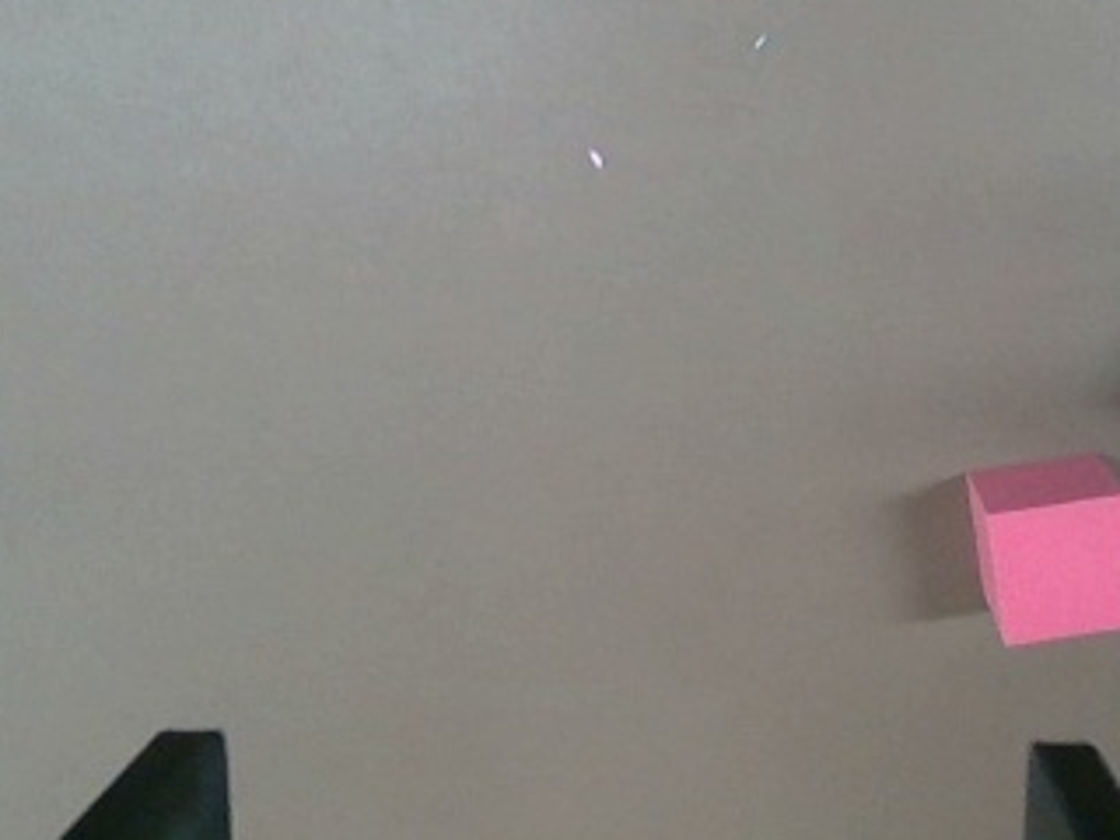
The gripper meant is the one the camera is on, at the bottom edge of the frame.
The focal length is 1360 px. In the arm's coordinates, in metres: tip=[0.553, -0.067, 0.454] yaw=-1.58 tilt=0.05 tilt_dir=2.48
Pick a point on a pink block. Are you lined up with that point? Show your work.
Pink block: at (1058, 547)
Spot straight below the gripper: (723, 306)
Offset right in the image ≈ 0.142 m
Offset up in the image ≈ -0.098 m
Image right, in the arm's axes = (cos(yaw), sin(yaw)) = (cos(-1.58), sin(-1.58)) = (-0.009, -1.000)
Image up, in the arm's axes = (-sin(yaw), cos(yaw)) = (1.000, -0.009)
Move = offset right × image right + offset up × image up = 0.142 × (-0.009, -1.000) + (-0.098) × (1.000, -0.009) = (-0.099, -0.141) m
Goal = tip + move = (0.553, -0.067) + (-0.099, -0.141) = (0.454, -0.208) m
Length of the move = √((-0.099)² + (-0.141)²) = 0.172 m
Lined up (within 0.02 m)? 0.172 ≥ 0.02, so no
